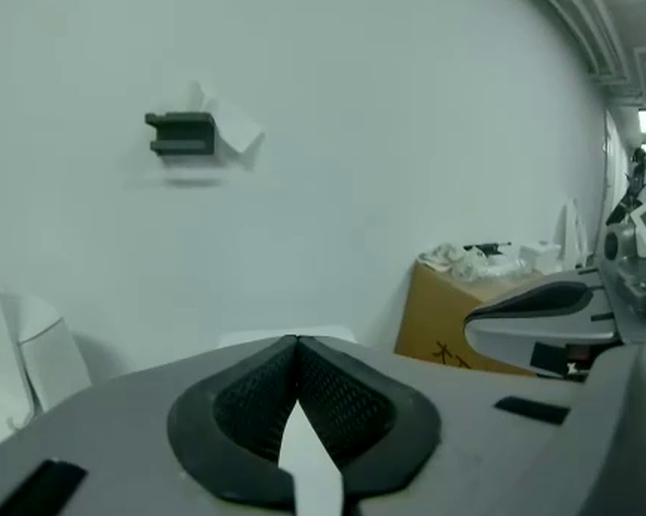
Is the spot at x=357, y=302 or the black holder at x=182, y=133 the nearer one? The black holder at x=182, y=133.
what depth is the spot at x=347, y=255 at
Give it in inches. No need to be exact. 30 in.
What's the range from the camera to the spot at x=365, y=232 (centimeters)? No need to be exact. 76 cm.
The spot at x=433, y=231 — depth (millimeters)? 852 mm.
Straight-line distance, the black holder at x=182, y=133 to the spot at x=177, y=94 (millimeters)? 105 mm.
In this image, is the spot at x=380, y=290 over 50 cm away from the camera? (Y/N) Y.
